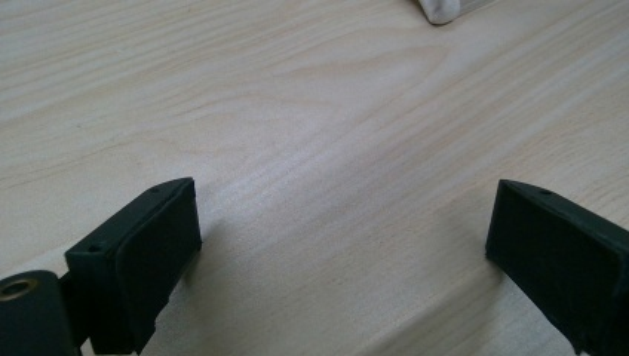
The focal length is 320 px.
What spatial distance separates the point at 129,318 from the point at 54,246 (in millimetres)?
62

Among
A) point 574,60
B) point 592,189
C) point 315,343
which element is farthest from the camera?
point 574,60

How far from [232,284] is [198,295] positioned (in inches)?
0.41

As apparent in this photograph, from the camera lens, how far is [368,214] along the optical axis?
0.350ft

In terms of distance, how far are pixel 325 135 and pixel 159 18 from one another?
9.9 centimetres

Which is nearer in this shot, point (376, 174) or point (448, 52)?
point (376, 174)

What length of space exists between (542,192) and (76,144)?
0.485 feet

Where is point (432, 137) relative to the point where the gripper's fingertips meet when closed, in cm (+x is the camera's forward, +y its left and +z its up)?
(0.6, -3.4, 2.3)

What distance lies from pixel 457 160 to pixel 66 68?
0.161 meters

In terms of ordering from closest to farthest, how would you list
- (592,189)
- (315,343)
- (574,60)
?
(315,343), (592,189), (574,60)

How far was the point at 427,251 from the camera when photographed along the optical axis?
101 mm

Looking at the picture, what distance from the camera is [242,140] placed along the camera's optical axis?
11.9cm

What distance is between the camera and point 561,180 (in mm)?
112

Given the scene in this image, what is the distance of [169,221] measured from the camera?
75 millimetres

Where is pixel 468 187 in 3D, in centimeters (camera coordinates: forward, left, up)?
(11.1, -5.3, -0.3)

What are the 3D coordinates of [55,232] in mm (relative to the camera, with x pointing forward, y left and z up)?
(103, 84, -17)

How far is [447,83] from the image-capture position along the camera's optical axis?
13.1cm

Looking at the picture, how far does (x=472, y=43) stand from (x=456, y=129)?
4.9 cm

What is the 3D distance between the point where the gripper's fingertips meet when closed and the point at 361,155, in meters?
0.018

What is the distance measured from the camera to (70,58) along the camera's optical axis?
0.136 metres

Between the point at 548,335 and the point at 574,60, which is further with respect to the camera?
the point at 574,60

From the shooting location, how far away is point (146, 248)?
6.6cm

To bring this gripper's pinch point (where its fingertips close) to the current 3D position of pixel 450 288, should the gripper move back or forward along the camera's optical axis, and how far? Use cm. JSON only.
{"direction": "back", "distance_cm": 1.7}

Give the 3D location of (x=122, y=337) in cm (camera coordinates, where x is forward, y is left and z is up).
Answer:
(6.2, 3.7, -3.1)

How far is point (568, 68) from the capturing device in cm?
13.5

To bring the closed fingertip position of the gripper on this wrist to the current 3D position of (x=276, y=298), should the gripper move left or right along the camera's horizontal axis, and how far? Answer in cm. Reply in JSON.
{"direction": "left", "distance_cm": 2.1}
